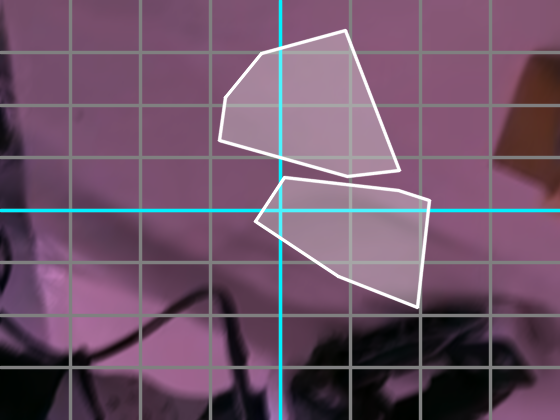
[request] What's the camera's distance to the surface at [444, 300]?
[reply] roughly 14.7 inches
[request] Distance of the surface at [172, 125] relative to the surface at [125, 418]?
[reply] roughly 5.8 inches
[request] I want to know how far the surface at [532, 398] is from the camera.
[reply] roughly 16.1 inches
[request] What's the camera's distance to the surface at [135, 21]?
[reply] roughly 12.4 inches
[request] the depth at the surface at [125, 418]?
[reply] roughly 15.7 inches
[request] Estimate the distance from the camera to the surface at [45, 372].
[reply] roughly 15.8 inches
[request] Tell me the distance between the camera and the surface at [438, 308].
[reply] roughly 14.9 inches
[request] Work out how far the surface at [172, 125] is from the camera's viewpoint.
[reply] roughly 13.9 inches
